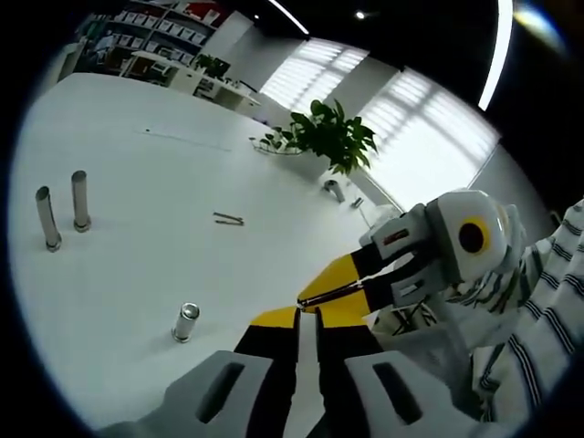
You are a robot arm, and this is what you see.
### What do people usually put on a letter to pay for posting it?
A postage stamp

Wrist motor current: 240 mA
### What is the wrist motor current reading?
The wrist motor current is 240 mA.

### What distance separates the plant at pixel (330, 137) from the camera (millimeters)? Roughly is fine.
About 730mm from the camera.

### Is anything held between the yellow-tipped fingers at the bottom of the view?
No, nothing that can be seen

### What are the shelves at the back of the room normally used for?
Storing or displaying things

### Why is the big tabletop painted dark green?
It isn't; the tabletop is white

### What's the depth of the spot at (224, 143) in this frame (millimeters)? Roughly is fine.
Estimated at 511mm.

